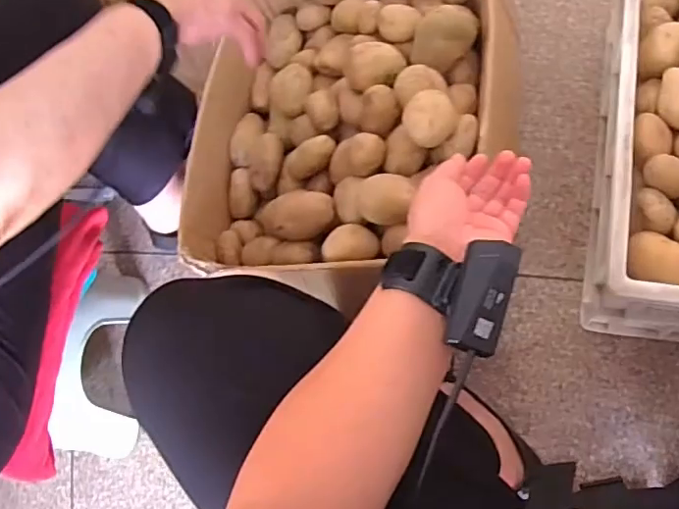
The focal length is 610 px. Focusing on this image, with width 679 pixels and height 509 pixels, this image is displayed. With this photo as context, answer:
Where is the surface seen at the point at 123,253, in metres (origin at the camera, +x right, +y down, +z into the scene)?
(-0.358, -0.012, 0.950)

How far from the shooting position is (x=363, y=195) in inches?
24.48

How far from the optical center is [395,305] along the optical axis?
0.385 m

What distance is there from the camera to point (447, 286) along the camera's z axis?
386 millimetres

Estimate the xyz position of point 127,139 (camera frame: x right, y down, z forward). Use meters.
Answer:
(-0.257, -0.138, 0.679)

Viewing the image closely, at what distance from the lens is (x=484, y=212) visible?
1.606 ft

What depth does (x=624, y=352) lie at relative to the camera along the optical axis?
0.692 metres

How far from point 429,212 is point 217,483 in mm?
253

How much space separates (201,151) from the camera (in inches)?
28.38

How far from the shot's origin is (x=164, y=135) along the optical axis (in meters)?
0.703

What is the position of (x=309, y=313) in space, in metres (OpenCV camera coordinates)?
(-0.022, 0.043, 0.449)

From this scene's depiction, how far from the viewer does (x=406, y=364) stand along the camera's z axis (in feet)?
1.219

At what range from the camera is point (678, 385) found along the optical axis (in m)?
0.662
